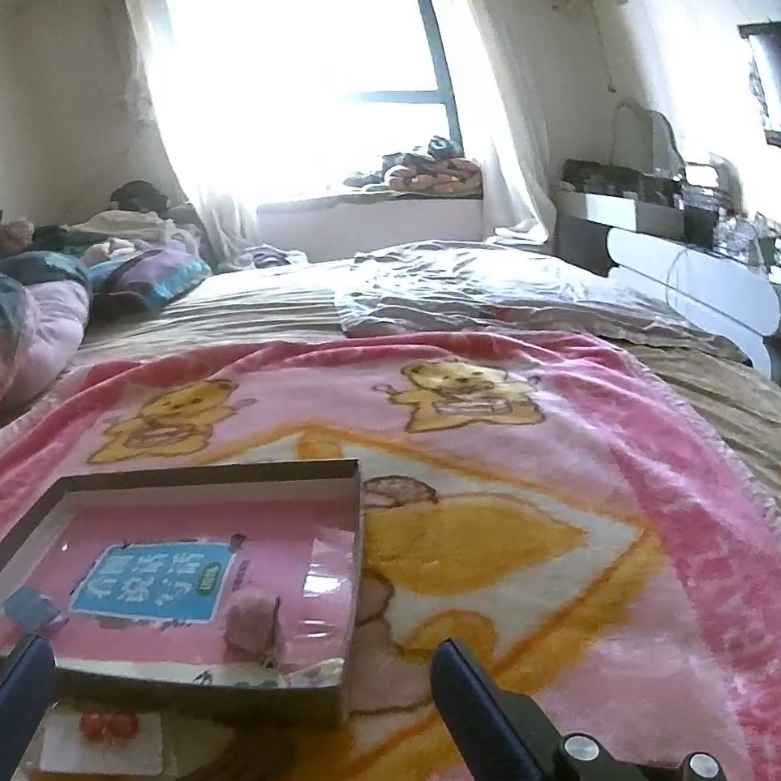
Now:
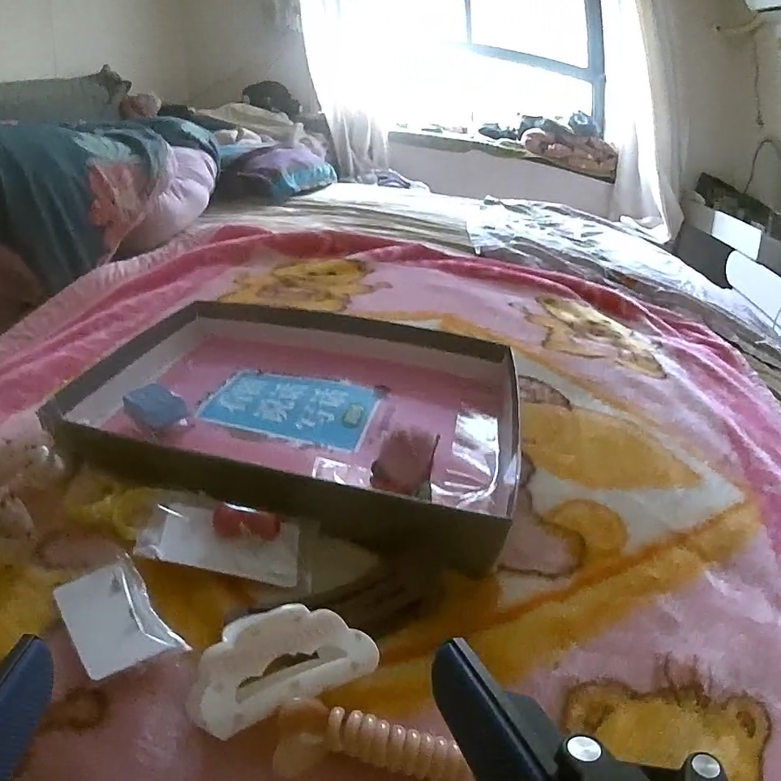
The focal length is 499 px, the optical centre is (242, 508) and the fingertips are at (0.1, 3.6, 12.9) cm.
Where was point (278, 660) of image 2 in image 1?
out of view
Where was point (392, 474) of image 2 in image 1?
[240, 644]
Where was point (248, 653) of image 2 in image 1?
out of view
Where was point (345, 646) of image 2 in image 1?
out of view
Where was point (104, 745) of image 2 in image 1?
out of view
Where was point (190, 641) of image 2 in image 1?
out of view
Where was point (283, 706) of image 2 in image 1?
out of view
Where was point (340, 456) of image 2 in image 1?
[197, 629]
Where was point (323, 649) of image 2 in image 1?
out of view
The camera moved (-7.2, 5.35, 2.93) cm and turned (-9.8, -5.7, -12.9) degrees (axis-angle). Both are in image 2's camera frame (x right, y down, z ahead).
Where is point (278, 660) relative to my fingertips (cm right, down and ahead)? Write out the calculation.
Match in image 1: out of view, so can't triangulate
Depth ≈ 18.8 cm
Right of the camera ≈ 1.4 cm
Down from the camera ≈ 5.9 cm
Offset = (right, down, depth) - fingertips = (1.4, 5.9, 18.8) - (0.1, 3.6, 12.9) = (1.3, 2.3, 5.9) cm
Would closing now pinch that exact spot? no
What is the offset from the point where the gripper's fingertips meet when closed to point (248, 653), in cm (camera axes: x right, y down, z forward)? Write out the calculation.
Match in image 1: out of view, so can't triangulate
Depth ≈ 17.8 cm
Right of the camera = (x - centre x) * depth / focal length = (248 - 242) * 17.8 / 499 = 0.2 cm
Down from the camera = (y - centre y) * depth / focal length = (653 - 508) * 17.8 / 499 = 5.2 cm
Offset = (right, down, depth) - fingertips = (0.2, 5.2, 17.8) - (0.1, 3.6, 12.9) = (0.1, 1.6, 4.9) cm
Would closing now pinch that exact spot? no
